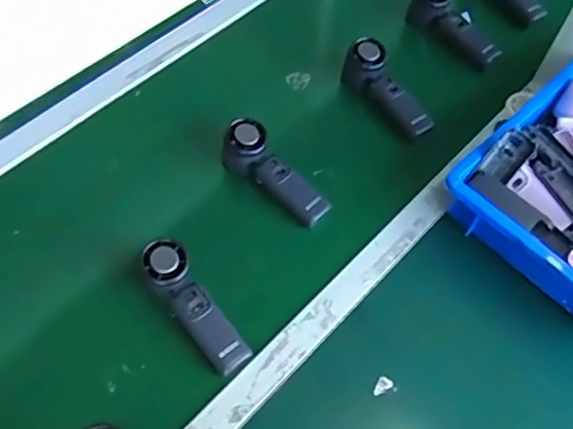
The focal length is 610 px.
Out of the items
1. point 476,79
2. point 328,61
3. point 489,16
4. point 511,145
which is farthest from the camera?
point 328,61

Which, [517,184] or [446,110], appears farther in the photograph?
[446,110]

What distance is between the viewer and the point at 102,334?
676 millimetres

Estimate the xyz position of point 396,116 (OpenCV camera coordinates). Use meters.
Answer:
(0.154, -0.137, 0.855)

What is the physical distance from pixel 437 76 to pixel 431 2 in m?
0.112

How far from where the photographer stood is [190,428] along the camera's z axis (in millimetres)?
629

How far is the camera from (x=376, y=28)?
111.1cm

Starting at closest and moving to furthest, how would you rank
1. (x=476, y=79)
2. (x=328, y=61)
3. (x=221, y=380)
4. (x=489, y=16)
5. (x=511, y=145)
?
(x=221, y=380) → (x=511, y=145) → (x=476, y=79) → (x=489, y=16) → (x=328, y=61)

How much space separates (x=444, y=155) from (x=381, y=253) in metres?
0.330

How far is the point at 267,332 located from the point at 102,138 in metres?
0.338

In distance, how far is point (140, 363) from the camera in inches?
26.29

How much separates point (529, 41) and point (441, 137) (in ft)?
0.687

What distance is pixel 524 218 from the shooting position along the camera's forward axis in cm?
70.2

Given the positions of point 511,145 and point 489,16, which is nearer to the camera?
point 511,145

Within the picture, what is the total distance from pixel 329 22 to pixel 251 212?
0.538 meters

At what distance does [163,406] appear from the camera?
2.131 ft

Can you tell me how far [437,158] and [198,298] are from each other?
21.00 inches

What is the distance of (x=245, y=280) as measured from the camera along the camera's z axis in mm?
701

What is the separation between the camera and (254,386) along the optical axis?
65.4 centimetres

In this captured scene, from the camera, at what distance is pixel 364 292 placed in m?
0.723

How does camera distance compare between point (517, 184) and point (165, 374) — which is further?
point (517, 184)

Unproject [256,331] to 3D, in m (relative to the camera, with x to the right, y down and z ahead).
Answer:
(-0.034, 0.132, 0.687)

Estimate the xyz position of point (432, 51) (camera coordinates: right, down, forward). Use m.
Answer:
(0.228, -0.255, 0.953)
